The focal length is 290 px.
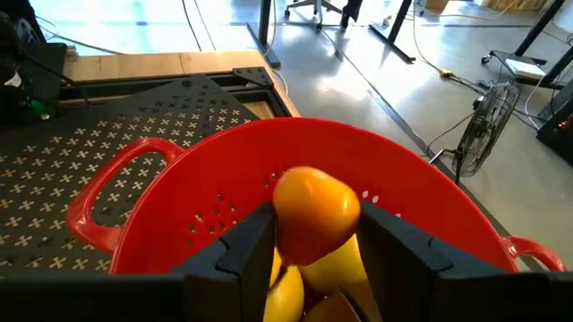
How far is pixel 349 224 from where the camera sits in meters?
0.091

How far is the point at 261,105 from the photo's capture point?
0.494 meters

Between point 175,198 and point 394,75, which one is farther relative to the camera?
point 394,75

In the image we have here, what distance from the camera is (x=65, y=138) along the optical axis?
0.213 meters

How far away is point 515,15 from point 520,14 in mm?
183

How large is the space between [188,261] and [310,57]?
8.522ft

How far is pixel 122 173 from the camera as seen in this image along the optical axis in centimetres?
20.0

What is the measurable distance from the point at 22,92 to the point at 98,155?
0.930ft

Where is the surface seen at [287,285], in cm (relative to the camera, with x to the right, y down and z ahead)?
(-0.2, 5.1, 11.9)

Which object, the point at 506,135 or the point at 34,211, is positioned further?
the point at 506,135

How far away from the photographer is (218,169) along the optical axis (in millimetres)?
144

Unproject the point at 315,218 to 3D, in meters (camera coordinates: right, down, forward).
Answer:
(0.007, 0.018, 0.089)

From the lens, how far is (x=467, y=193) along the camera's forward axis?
1650 millimetres

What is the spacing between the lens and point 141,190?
194 millimetres

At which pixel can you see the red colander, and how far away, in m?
(180, 215), 0.131 m

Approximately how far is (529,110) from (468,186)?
1330 mm

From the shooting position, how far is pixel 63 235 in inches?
6.49

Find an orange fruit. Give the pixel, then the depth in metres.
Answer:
[313,210], 0.088 metres
